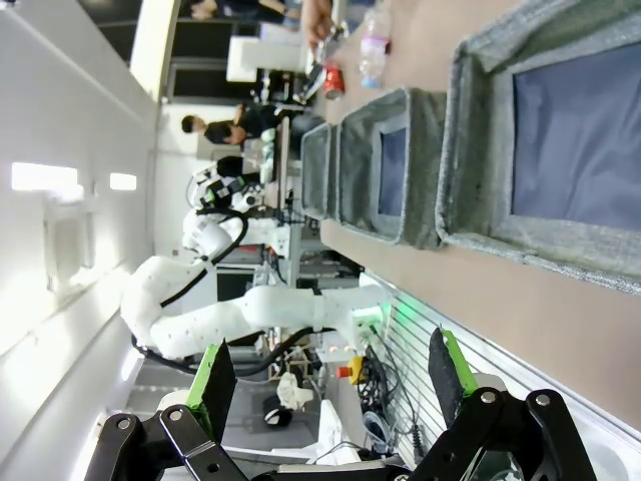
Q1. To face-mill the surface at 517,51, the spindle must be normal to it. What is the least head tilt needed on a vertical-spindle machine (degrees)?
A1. 85°

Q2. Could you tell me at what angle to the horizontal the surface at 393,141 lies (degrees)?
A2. 4°

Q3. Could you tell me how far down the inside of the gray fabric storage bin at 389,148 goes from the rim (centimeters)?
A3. 7.6 cm

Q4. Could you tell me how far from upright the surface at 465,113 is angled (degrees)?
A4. 12°

